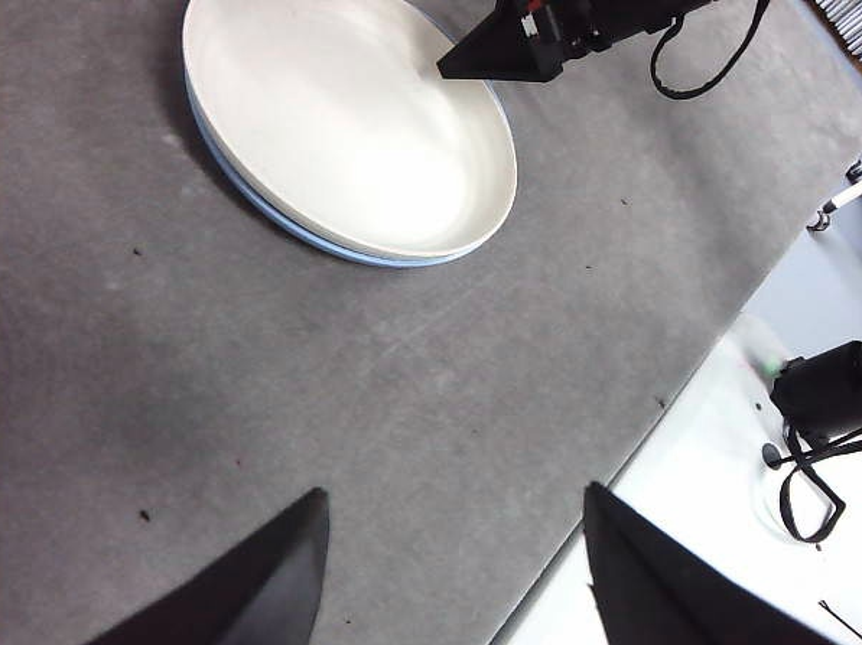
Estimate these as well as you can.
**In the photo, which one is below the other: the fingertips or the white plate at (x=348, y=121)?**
In the photo, the fingertips are below the white plate at (x=348, y=121).

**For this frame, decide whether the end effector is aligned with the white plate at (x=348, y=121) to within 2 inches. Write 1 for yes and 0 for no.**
0

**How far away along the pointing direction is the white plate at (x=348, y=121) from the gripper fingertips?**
Around 314 millimetres forward.

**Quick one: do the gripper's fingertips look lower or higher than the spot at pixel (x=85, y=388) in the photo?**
The gripper's fingertips are lower in the photo.

